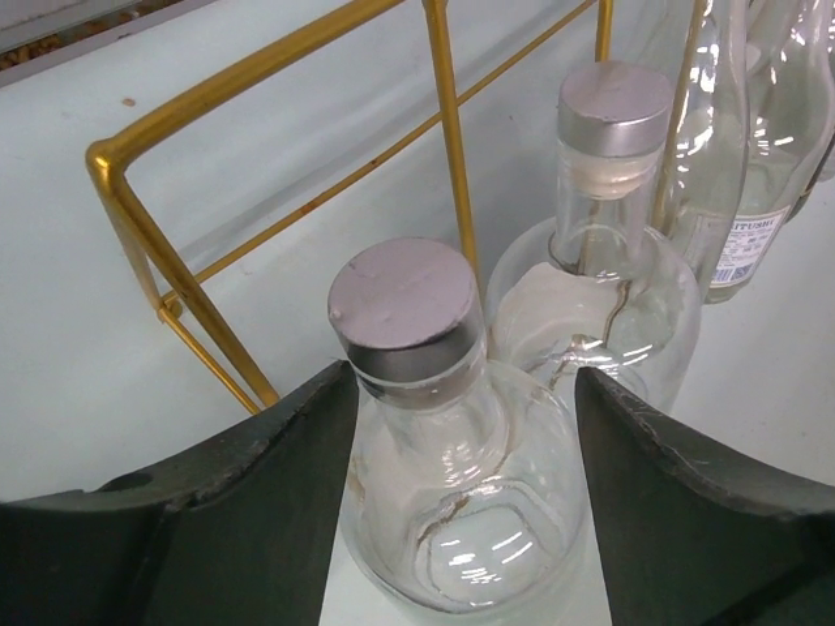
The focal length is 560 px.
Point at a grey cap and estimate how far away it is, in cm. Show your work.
Location: (617, 94)
Endpoints: (559, 104), (669, 114)
Apparent span = √((669 − 559)² + (114 − 104)²) = 110 px
Actual span ≈ 3.1 cm
Depth = focal length × actual span ÷ apparent span = 560 × 3.1 ÷ 110 = 15.8 cm
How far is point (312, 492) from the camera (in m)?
0.110
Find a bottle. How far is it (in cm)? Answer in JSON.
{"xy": [463, 494], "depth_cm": 17.1}
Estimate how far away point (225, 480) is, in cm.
7.7
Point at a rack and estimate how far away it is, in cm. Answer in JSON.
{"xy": [114, 153], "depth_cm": 9.7}
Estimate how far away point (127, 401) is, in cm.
27.1
